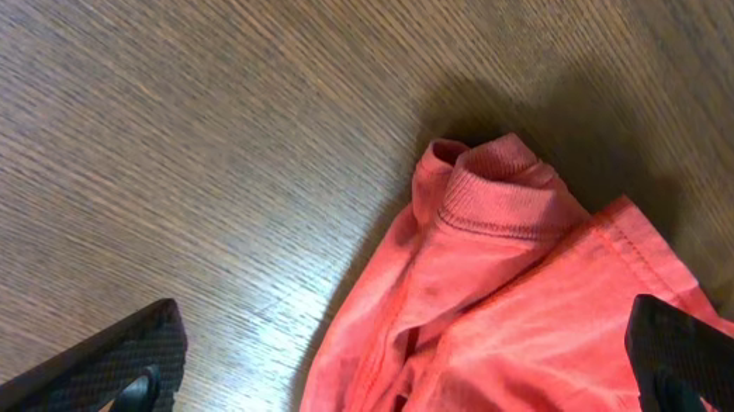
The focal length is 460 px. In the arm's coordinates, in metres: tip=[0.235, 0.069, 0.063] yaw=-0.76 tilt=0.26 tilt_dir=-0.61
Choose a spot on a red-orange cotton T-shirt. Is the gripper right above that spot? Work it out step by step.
Red-orange cotton T-shirt: at (478, 326)
Going straight down, the gripper lands at: (351, 170)
Offset right in the image ~ 0.046 m
Offset up in the image ~ -0.068 m
Image right, in the arm's axes = (cos(yaw), sin(yaw)) = (cos(-0.76), sin(-0.76)) = (0.725, -0.689)
Image up, in the arm's axes = (-sin(yaw), cos(yaw)) = (0.689, 0.725)
Move = offset right * image right + offset up * image up = 0.046 * (0.725, -0.689) + (-0.068) * (0.689, 0.725) = (-0.014, -0.081) m
New position = tip + move = (0.235, 0.069) + (-0.014, -0.081) = (0.221, -0.012) m
Distance to move = sqrt((-0.014)**2 + (-0.081)**2) = 0.082 m
Lined up (within 0.02 m)? 0.082 >= 0.02, so no
